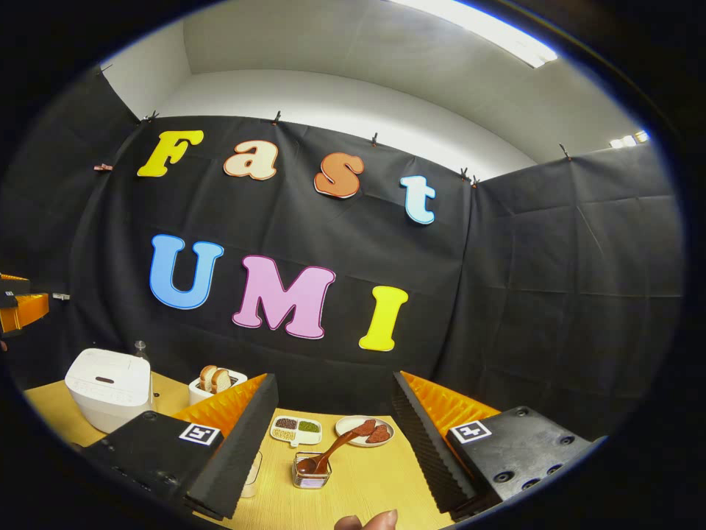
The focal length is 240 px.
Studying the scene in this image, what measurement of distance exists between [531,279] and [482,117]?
1920 mm

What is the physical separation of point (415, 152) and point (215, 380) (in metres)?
1.627

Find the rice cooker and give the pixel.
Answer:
[109, 384]

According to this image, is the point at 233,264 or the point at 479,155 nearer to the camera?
the point at 233,264

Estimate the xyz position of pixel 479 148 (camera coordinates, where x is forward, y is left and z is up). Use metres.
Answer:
(1.515, -1.062, 1.088)

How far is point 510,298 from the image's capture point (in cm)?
79.2

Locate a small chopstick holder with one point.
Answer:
(311, 477)

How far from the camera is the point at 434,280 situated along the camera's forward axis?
1.004m

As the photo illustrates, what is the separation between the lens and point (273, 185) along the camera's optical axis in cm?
90.1

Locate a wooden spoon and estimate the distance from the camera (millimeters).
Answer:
(337, 444), 357 millimeters

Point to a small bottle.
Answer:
(140, 348)

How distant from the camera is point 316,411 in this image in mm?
786

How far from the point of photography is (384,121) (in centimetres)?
128.4

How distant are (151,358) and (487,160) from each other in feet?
8.365

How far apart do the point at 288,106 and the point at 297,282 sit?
107.9 cm

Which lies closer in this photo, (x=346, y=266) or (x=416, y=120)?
(x=346, y=266)

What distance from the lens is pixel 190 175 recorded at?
2.453 feet

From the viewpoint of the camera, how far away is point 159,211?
68.5 centimetres

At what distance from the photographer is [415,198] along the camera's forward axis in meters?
1.059

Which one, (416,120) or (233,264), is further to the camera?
(416,120)

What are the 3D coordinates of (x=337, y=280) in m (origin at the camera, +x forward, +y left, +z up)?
(0.902, 0.057, -0.066)

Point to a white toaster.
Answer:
[202, 397]
